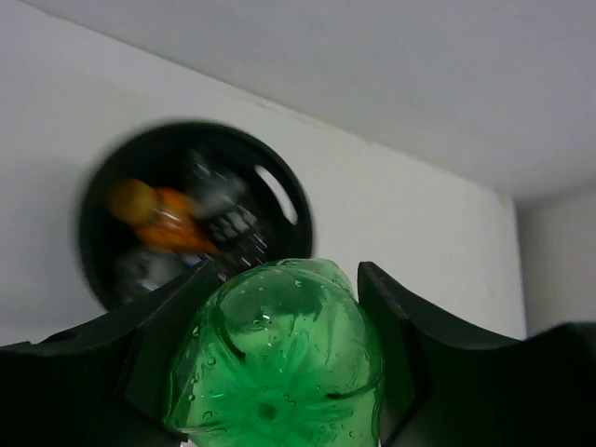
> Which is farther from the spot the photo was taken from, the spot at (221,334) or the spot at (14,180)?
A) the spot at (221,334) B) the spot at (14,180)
B
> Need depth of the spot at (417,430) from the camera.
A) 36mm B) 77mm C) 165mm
B
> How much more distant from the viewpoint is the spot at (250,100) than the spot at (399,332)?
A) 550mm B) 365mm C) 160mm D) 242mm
A
